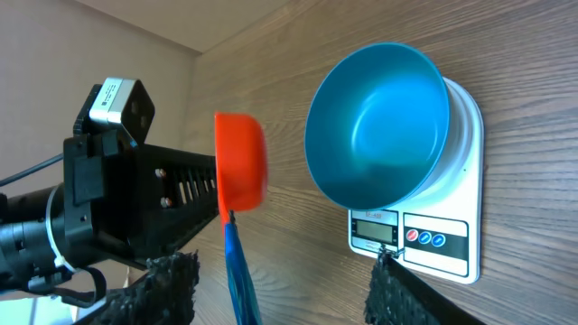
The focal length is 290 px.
in this photo, which way does the blue bowl at (377, 118) have to slide to end up at the scoop at (239, 139): right or left? -> left
Compared with the gripper, is the white scale at (430, 227) farther left? -> no
camera-relative depth of the scoop at (239, 139) versus the blue bowl at (377, 118): farther or closer? -> closer
Is 40 centimetres of forward travel too little to carry the fingertips to the point where they line up with the white scale at (430, 227)? -> no
Relative to the photo, should the blue bowl at (377, 118) be pushed down or up so it arrives at the white scale at (430, 227)? -> down
